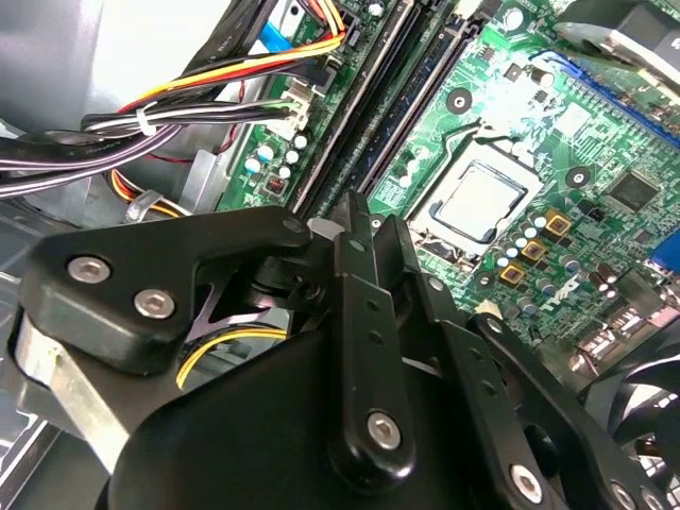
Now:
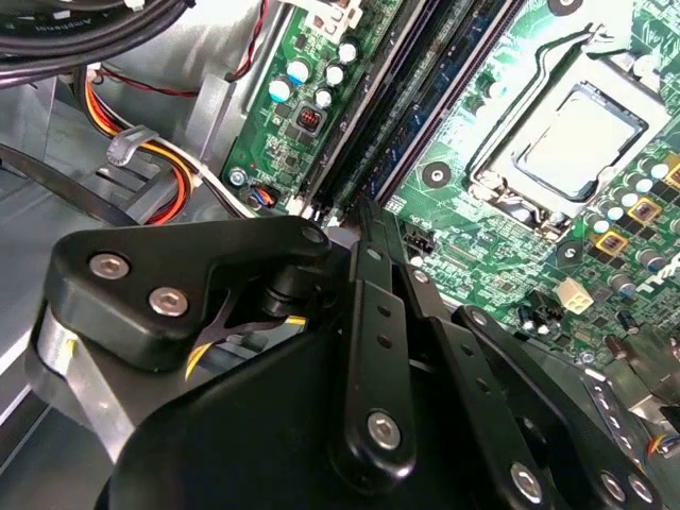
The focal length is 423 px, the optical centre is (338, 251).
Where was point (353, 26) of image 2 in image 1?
[302, 127]
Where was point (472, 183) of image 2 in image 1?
hidden
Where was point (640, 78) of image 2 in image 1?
[517, 157]
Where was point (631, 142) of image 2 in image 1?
[517, 201]
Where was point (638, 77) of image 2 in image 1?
[516, 156]
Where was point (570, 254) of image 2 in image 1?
[484, 282]
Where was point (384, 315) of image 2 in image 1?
on the gripper
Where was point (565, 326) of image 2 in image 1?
hidden
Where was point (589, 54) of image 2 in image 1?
[478, 140]
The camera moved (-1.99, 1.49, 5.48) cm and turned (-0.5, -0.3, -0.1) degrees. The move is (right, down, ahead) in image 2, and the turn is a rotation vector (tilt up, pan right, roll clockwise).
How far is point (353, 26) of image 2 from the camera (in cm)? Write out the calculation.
Match in image 1: (302, 127)
Lens distortion: small
Without the rotation = (302, 127) rotated by (0.5, 0.3, 0.1) degrees = (304, 123)
Parallax in y = 123 - 26 = 97 px
Pixels from centre = 123 - 251 = -128 px
Depth = (focal length * move down - pixels from centre * move ahead) / parallax = (423 * 1.49 - (-128) * 5.48) / 97 = (630.27 - (-701.44)) / 97 = 1331.71 / 97 = 13.7 cm
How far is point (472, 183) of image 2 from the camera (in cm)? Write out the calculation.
Match in image 1: hidden, so can't triangulate
Estimated depth: about 18.0 cm
